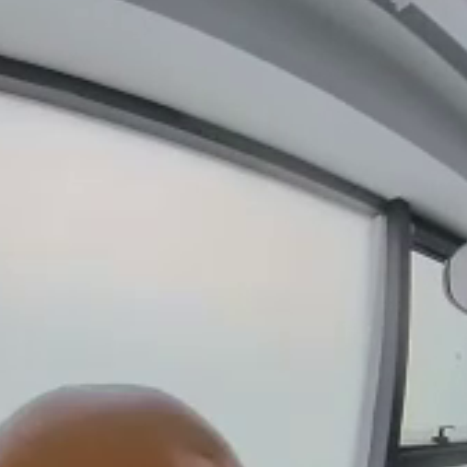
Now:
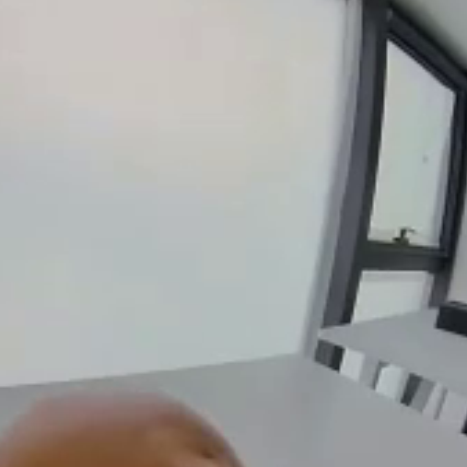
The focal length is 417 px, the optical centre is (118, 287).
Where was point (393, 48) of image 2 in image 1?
[418, 256]
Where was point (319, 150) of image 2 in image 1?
[348, 364]
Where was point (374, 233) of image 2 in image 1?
[408, 435]
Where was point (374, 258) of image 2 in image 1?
[408, 462]
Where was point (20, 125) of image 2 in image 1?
[74, 358]
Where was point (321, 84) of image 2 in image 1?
[350, 302]
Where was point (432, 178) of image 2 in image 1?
out of view
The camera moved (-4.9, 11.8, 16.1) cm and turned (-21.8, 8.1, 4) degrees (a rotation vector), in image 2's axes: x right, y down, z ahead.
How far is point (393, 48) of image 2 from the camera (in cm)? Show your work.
Match in image 1: (418, 256)
Lens distortion: too large to triangulate
Depth: about 116.3 cm
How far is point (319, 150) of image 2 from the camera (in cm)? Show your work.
Match in image 1: (348, 364)
Lens distortion: too large to triangulate
Depth: about 114.5 cm
